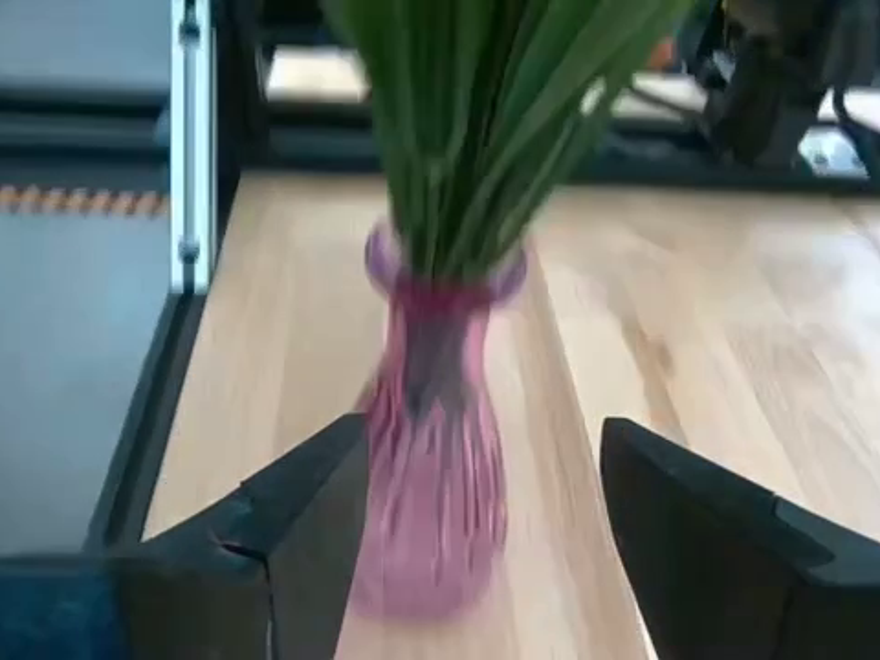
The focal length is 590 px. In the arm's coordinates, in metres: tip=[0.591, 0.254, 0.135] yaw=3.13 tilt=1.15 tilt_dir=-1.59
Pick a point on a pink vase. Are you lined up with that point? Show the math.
Pink vase: pixel (431, 466)
Spot straight below the gripper: below the picture
Error right in the picture: about -0.009 m
Error up in the picture: about 0.026 m
Picture right, in the arm's axes = (cos(yaw), sin(yaw)) = (cos(3.13), sin(3.13)) = (-1.000, 0.012)
Picture up, in the arm's axes = (-sin(yaw), cos(yaw)) = (-0.012, -1.000)
Move = error right * picture right + error up * picture up = -0.009 * (-1.000, 0.012) + 0.026 * (-0.012, -1.000) = (0.009, -0.026) m
Target = tip + move = (0.591, 0.254) + (0.009, -0.026) = (0.600, 0.228) m
Distance to move = sqrt(0.009^2 + (-0.026)^2) = 0.028 m
Lined up (within 0.02 m)? 0.028 >= 0.02, so no
